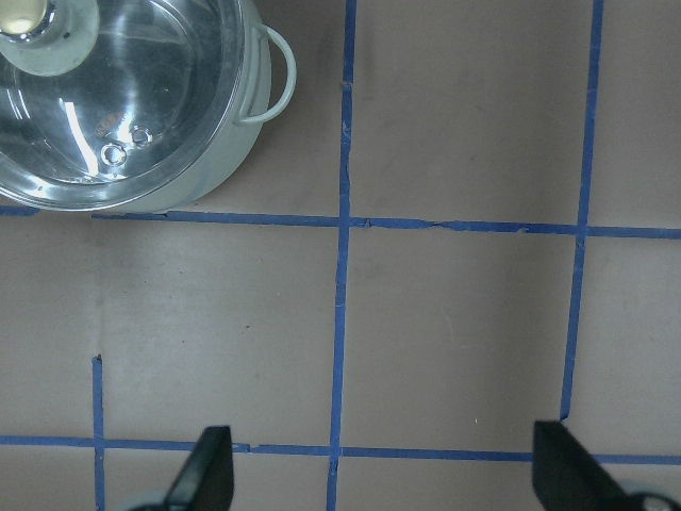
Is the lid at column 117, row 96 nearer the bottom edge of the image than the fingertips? nope
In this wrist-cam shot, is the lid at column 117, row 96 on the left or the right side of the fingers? left
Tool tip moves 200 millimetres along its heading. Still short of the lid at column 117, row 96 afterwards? yep
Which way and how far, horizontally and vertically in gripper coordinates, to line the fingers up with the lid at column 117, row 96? left 213 millimetres, up 167 millimetres
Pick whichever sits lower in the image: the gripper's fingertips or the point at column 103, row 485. the point at column 103, row 485
